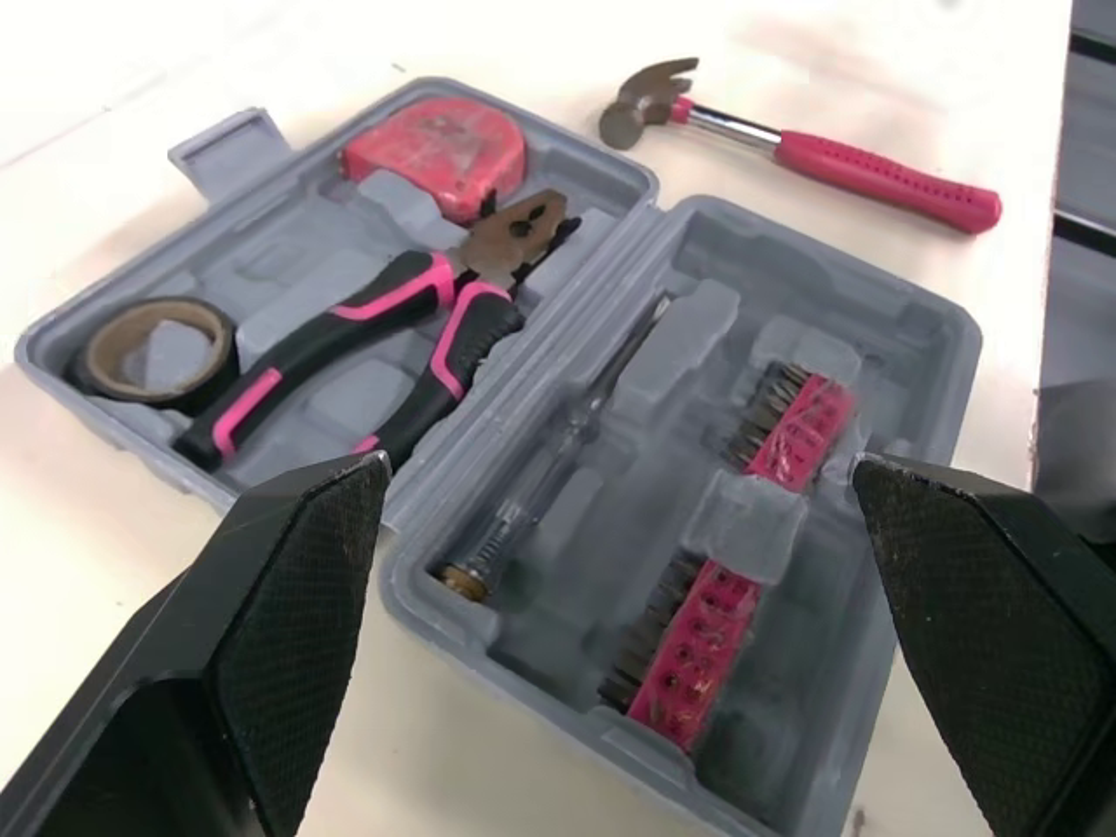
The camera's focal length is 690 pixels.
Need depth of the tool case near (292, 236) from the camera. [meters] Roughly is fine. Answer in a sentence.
The depth is 0.24 metres.
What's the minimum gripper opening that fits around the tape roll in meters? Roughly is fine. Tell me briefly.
Probably around 0.04 metres.
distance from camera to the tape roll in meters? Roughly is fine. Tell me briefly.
Maybe 0.20 metres.
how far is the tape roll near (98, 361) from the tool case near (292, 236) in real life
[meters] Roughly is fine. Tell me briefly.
approx 0.08 metres
